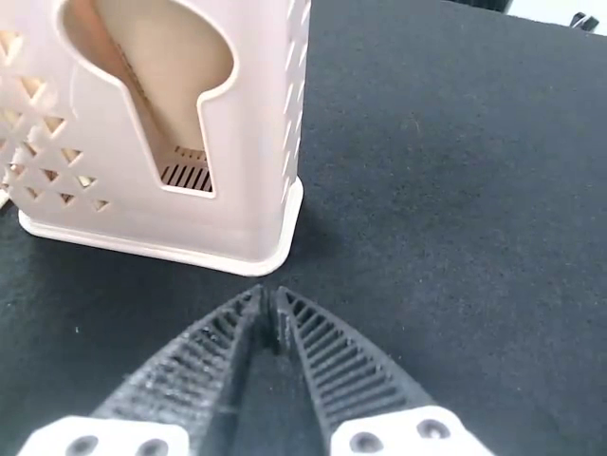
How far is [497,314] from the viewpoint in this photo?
0.20 metres

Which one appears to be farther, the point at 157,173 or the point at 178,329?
the point at 178,329

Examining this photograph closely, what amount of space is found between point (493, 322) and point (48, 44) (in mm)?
203

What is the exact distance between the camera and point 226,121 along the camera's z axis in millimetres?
129

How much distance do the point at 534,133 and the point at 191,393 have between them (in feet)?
0.89

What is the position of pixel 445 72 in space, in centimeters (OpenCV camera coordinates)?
(10.5, -10.7, 31.0)

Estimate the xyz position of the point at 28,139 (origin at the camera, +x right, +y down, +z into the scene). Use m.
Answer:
(-0.098, -0.030, 0.158)

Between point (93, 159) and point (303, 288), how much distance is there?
106mm

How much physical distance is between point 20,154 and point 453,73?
0.27 meters

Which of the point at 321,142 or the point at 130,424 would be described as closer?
the point at 130,424

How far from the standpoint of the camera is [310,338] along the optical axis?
0.356 ft

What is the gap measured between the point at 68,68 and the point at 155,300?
0.11 metres

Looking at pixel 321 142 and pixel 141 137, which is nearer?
pixel 141 137

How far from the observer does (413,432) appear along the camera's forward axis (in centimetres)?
7.7

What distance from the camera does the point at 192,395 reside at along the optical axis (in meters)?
0.09

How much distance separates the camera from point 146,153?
151 millimetres

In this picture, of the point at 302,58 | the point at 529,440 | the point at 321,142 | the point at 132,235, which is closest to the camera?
the point at 302,58

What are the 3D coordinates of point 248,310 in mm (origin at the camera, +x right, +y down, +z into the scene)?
(-14, 24, 119)

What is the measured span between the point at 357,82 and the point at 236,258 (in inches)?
6.47

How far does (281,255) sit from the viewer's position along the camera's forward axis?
21.3 cm

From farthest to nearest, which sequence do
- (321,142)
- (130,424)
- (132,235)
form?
(321,142)
(132,235)
(130,424)

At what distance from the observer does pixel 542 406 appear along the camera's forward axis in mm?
179

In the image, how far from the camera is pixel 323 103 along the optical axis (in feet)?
0.94
